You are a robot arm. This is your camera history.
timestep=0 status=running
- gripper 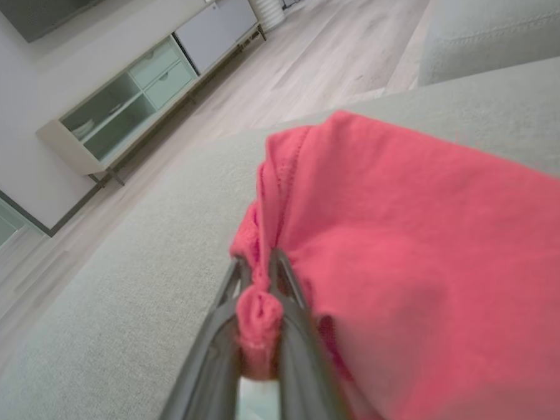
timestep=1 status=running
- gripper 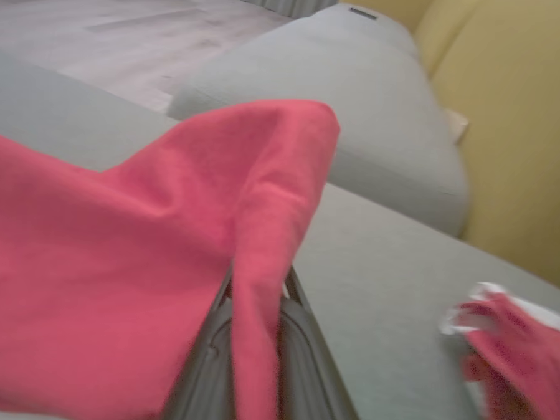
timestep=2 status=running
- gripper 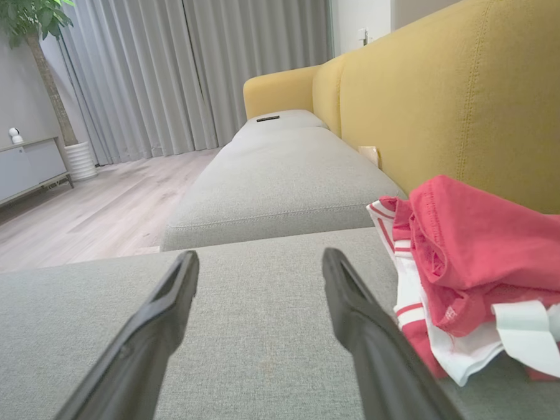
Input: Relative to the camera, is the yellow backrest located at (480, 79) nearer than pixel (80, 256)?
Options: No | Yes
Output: Yes
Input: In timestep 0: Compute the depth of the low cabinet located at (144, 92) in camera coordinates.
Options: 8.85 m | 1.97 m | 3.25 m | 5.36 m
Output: 1.97 m
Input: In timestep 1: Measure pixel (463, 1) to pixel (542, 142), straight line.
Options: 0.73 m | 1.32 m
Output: 1.32 m
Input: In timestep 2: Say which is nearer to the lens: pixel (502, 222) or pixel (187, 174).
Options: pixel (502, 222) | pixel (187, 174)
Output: pixel (502, 222)
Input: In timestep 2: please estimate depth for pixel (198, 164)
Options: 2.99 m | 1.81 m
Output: 2.99 m
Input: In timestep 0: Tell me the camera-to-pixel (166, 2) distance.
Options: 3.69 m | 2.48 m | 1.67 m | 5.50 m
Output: 2.48 m
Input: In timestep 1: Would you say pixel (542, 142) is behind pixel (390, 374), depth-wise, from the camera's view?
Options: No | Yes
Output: Yes
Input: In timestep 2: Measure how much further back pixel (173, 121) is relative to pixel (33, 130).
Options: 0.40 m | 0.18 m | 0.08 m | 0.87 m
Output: 0.87 m
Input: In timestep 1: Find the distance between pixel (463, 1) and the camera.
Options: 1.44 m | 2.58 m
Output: 1.44 m
